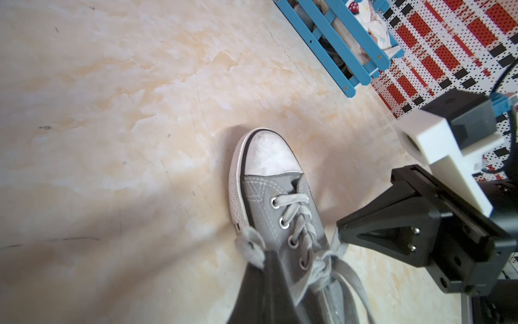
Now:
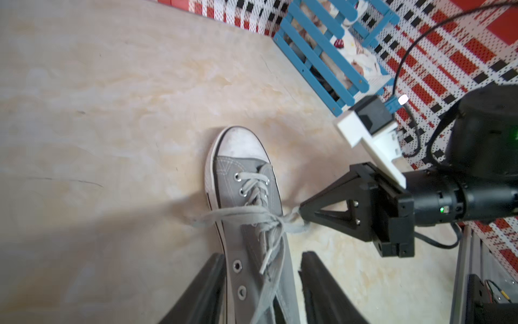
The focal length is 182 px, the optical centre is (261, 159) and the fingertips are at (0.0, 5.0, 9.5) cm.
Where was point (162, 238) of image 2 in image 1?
[191, 293]
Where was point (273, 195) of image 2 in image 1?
[315, 215]
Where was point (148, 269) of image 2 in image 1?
out of view
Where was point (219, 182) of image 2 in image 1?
[254, 212]
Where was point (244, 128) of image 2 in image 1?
[270, 131]
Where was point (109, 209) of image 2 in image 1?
[117, 270]
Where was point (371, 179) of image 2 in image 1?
[435, 198]
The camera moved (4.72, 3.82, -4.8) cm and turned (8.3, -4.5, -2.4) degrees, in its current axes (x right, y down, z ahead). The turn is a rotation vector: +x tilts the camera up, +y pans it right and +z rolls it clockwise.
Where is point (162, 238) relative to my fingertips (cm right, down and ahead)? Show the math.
Match in image 1: (191, 293)
Lens distortion: small
Corrected for the turn = (191, 293) rotated by (-8.3, 4.5, 2.4) degrees = (193, 330)
Parallax in y = 330 − 238 = 92 px
Pixels from centre = 330 − 159 = 171 px
Depth = (focal length × move down − pixels from centre × move ahead) ÷ parallax = (182 × 3.82 − 171 × (-4.8)) ÷ 92 = (695.24 − (-820.8)) ÷ 92 = 1516.04 ÷ 92 = 16.5 cm
Right of the camera ≈ -9.1 cm
Down from the camera ≈ 6.6 cm
From the fingertips = (right, down, depth) − fingertips = (-9.1, 6.6, 16.5) − (0.0, 5.0, 9.5) = (-9.1, 1.6, 7.0) cm
Between the fingers? no
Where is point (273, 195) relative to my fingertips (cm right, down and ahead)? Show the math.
Match in image 1: (315, 215)
Lens distortion: small
Corrected for the turn = (315, 215) rotated by (-8.3, 4.5, 2.4) degrees = (332, 250)
Parallax in x = 332 − 273 = 59 px
Pixels from centre = 332 − 261 = 71 px
Depth = (focal length × move right − pixels from centre × move ahead) ÷ parallax = (182 × 4.72 − 71 × (-4.8)) ÷ 59 = (859.04 − (-340.8)) ÷ 59 = 1199.84 ÷ 59 = 20.3 cm
Right of the camera ≈ 1.3 cm
Down from the camera ≈ 3.7 cm
From the fingertips = (right, down, depth) − fingertips = (1.3, 3.7, 20.3) − (0.0, 5.0, 9.5) = (1.3, -1.3, 10.8) cm
Between the fingers? no
